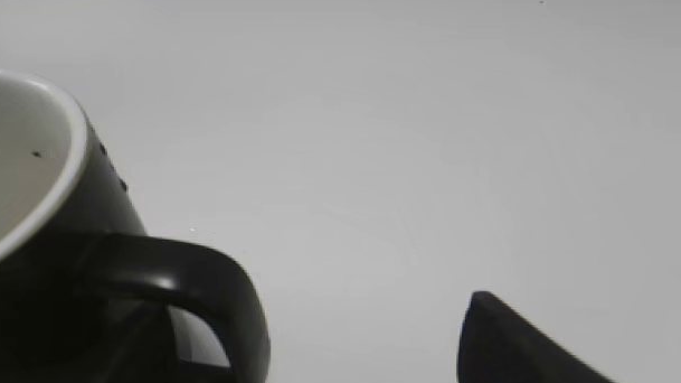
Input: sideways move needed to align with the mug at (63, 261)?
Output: 4.4 centimeters to the left.
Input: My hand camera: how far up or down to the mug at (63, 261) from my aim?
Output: 2.8 centimeters up.
